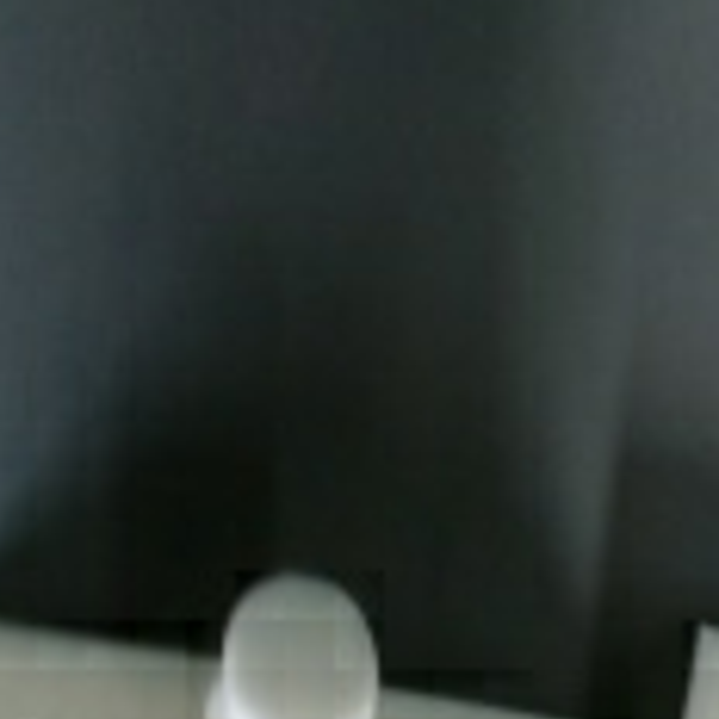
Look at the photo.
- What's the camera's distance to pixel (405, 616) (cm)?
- ~16.3 cm
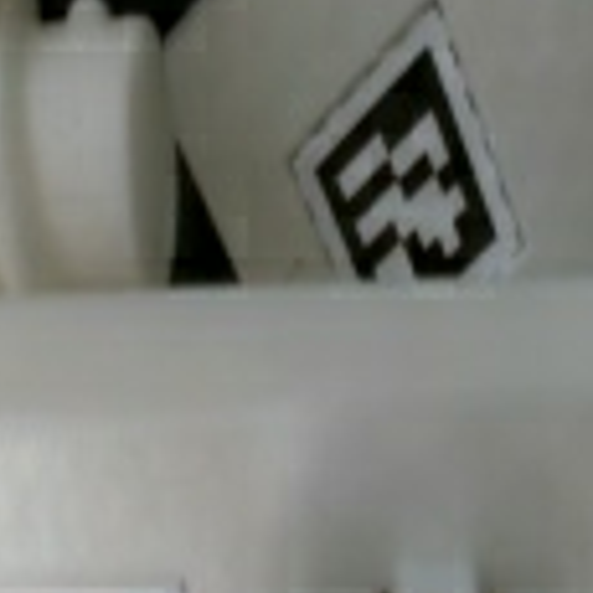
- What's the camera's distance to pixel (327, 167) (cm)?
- ~12.1 cm
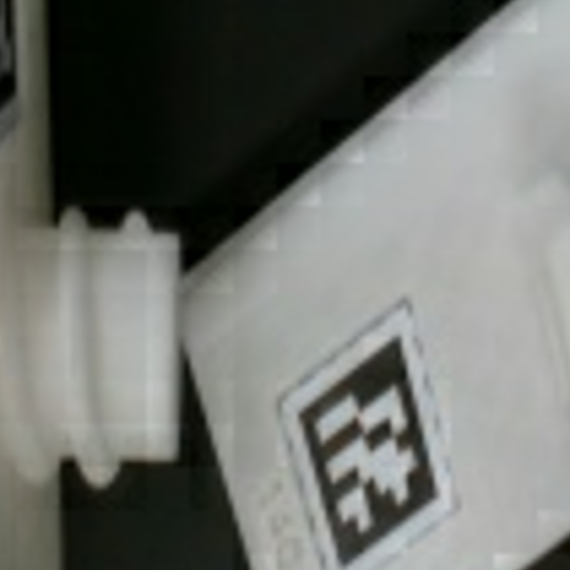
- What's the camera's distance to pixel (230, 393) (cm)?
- ~15.5 cm
